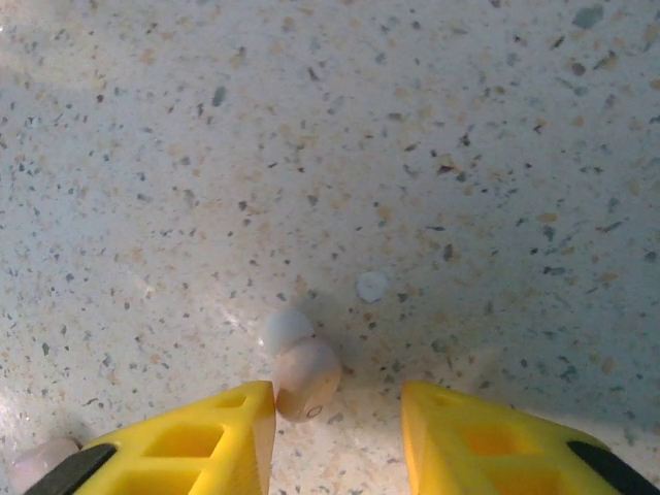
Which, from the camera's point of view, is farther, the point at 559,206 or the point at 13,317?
the point at 13,317

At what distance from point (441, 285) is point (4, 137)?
14.8cm

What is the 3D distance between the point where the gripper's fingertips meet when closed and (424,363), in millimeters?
23

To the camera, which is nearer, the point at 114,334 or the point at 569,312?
the point at 569,312

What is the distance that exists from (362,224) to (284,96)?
0.038 meters

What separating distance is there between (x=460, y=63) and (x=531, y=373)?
7.0cm

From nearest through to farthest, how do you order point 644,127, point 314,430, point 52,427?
1. point 644,127
2. point 314,430
3. point 52,427

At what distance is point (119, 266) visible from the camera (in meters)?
0.123

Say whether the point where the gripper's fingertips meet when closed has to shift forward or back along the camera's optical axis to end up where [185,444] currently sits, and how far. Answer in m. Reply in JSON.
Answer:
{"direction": "back", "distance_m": 0.021}

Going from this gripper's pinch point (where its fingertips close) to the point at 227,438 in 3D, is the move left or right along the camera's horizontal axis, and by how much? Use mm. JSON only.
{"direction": "left", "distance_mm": 18}

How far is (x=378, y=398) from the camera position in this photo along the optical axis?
0.101 m

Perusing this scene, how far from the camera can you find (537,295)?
8.7 centimetres

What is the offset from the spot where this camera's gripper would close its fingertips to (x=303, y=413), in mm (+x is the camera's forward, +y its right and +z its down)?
(5, -8, 5)

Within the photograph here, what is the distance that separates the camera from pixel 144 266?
0.394 feet

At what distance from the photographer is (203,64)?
107mm

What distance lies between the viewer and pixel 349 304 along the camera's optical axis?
0.332 ft

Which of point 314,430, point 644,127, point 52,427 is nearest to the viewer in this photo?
point 644,127

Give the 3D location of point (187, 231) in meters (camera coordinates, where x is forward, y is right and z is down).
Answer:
(0.114, -0.041, -0.006)

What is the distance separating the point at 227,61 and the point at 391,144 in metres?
0.049

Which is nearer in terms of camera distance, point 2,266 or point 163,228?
point 163,228

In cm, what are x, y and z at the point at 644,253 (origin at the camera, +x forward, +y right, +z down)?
(8.0, 6.3, 0.0)

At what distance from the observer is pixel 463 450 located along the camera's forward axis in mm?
61

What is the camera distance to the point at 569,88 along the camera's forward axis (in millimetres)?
82

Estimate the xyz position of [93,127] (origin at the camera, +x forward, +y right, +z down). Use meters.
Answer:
(0.121, -0.072, -0.038)

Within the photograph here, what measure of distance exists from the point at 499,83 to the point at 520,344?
57 millimetres

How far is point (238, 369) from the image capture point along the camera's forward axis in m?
0.113

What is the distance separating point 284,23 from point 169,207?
0.058 m
